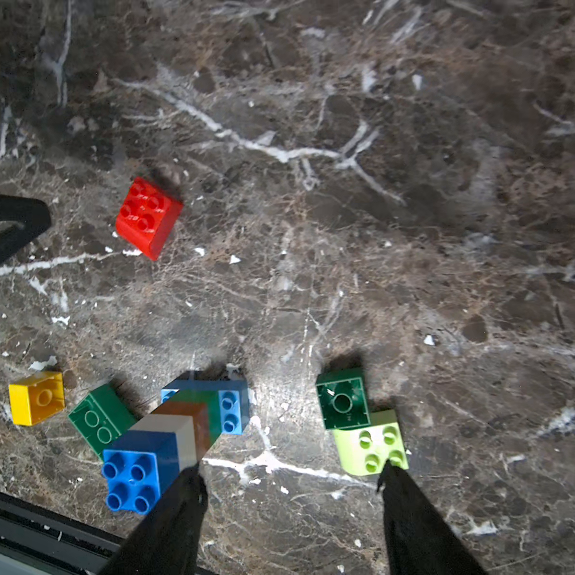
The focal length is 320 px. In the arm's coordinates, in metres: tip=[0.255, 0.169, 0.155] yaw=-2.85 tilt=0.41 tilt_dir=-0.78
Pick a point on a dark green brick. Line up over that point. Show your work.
Dark green brick: pixel (339, 386)
Spot straight below the gripper: (331, 348)
Offset right in the picture: about 0.007 m
Offset up in the picture: about -0.020 m
Picture right, in the arm's axes = (cos(yaw), sin(yaw)) = (cos(-2.85), sin(-2.85)) = (-0.958, -0.287)
Picture up, in the arm's axes = (-sin(yaw), cos(yaw)) = (0.287, -0.958)
Move = offset right * picture right + offset up * picture up = 0.007 * (-0.958, -0.287) + (-0.020) * (0.287, -0.958) = (-0.012, 0.017) m
New position = tip + move = (0.255, 0.169) + (-0.012, 0.017) = (0.243, 0.186) m
Length of the move = sqrt((-0.012)^2 + 0.017^2) = 0.021 m
Lined up to begin with (within 0.02 m)? 0.021 >= 0.02, so no
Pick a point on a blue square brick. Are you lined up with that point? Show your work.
Blue square brick: pixel (141, 468)
Spot straight below the gripper: (331, 348)
Offset right in the picture: about -0.086 m
Offset up in the picture: about -0.038 m
Picture right, in the arm's axes = (cos(yaw), sin(yaw)) = (cos(-2.85), sin(-2.85)) = (-0.958, -0.287)
Picture up, in the arm's axes = (-sin(yaw), cos(yaw)) = (0.287, -0.958)
Move = offset right * picture right + offset up * picture up = -0.086 * (-0.958, -0.287) + (-0.038) * (0.287, -0.958) = (0.071, 0.061) m
New position = tip + move = (0.255, 0.169) + (0.071, 0.061) = (0.326, 0.230) m
Length of the move = sqrt(0.071^2 + 0.061^2) = 0.094 m
Lined up (within 0.02 m)? 0.094 >= 0.02, so no
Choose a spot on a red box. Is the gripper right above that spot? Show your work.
Red box: pixel (147, 216)
Spot straight below the gripper: (331, 348)
Offset right in the picture: about -0.131 m
Offset up in the picture: about 0.088 m
Picture right, in the arm's axes = (cos(yaw), sin(yaw)) = (cos(-2.85), sin(-2.85)) = (-0.958, -0.287)
Picture up, in the arm's axes = (-sin(yaw), cos(yaw)) = (0.287, -0.958)
Move = offset right * picture right + offset up * picture up = -0.131 * (-0.958, -0.287) + 0.088 * (0.287, -0.958) = (0.151, -0.047) m
New position = tip + move = (0.255, 0.169) + (0.151, -0.047) = (0.406, 0.122) m
Length of the move = sqrt(0.151^2 + (-0.047)^2) = 0.158 m
Lined up (within 0.02 m)? 0.158 >= 0.02, so no
